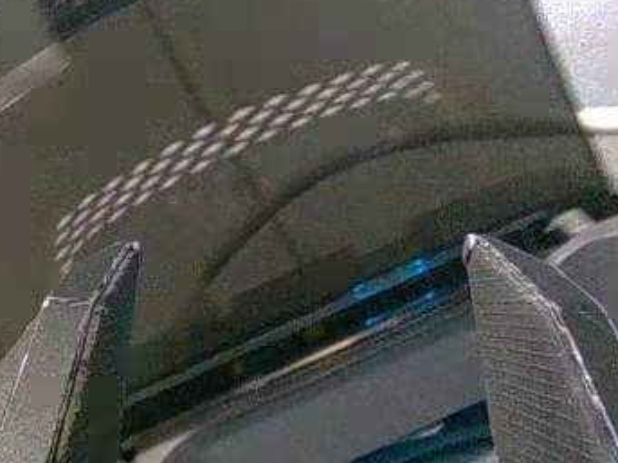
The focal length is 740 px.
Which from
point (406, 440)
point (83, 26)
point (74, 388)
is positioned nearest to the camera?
point (74, 388)

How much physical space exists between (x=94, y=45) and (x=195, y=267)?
0.159 metres

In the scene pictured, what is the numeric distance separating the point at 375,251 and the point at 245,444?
154mm

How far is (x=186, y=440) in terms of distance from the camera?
19.21 inches

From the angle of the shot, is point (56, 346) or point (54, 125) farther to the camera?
point (54, 125)

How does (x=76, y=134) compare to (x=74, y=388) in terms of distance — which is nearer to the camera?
(x=74, y=388)

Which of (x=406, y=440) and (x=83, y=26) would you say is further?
(x=406, y=440)

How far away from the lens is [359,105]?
483mm

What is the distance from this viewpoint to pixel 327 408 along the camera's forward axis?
1.641 feet

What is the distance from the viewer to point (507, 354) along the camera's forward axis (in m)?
0.103

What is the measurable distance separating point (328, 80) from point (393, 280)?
0.143 metres

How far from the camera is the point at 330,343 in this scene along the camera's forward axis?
1.682 ft

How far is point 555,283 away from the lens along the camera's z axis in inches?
3.77

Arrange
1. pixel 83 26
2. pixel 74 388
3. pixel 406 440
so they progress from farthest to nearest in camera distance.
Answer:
pixel 406 440, pixel 83 26, pixel 74 388

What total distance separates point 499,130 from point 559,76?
0.050 m

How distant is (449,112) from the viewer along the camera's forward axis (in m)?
0.494

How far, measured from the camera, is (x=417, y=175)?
0.503m

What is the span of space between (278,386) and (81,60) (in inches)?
9.83

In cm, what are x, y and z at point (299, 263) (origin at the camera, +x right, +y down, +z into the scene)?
(-0.7, 2.1, 50.5)

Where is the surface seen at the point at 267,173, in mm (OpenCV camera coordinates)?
(-28, -39, 484)

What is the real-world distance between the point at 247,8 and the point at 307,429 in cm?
27.7

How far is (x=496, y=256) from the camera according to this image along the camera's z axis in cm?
10.8

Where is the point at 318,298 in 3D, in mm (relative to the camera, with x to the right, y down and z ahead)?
(5, 44, 511)
